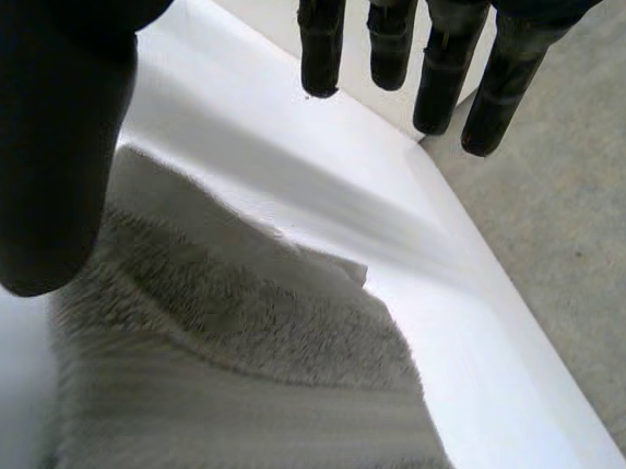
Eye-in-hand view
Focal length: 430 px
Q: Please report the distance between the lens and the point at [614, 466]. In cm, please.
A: ~46.9 centimeters
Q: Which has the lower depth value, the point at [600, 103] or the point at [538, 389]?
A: the point at [538, 389]
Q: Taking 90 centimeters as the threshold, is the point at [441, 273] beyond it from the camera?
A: nope
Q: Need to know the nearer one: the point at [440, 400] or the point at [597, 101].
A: the point at [440, 400]
